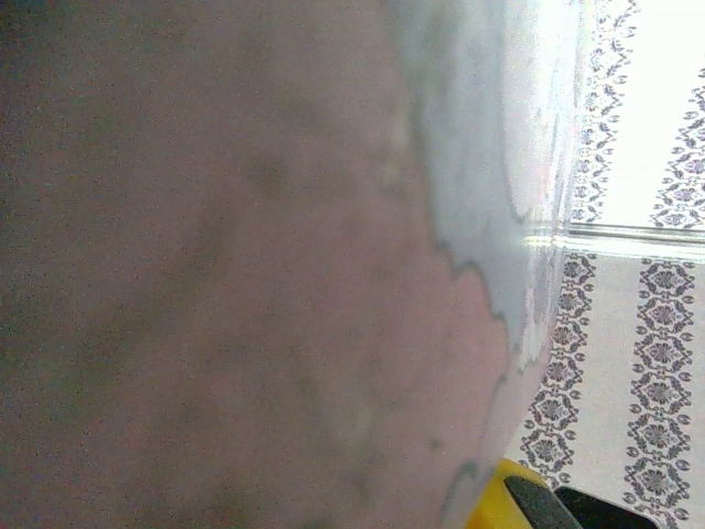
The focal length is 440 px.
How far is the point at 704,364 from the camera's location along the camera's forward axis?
604mm

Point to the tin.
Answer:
(275, 274)

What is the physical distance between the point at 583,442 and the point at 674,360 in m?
0.178

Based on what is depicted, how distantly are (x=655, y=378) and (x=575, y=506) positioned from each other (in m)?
0.586

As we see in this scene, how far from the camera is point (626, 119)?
0.526 meters

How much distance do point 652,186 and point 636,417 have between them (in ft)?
1.072

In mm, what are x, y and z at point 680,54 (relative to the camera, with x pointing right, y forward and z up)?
(342, 439, 218)

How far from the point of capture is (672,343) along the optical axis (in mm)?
629

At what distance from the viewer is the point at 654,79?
47.0cm

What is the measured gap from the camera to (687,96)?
476 millimetres

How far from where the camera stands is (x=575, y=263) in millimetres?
737

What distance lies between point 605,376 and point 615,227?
0.244 m

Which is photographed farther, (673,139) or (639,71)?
(673,139)

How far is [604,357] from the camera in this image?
2.148 ft

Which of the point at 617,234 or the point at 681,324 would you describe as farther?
the point at 617,234

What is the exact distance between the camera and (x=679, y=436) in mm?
577

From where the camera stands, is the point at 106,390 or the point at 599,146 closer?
the point at 106,390

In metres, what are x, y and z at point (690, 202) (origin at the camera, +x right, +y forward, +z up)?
(0.493, 0.611, 0.094)
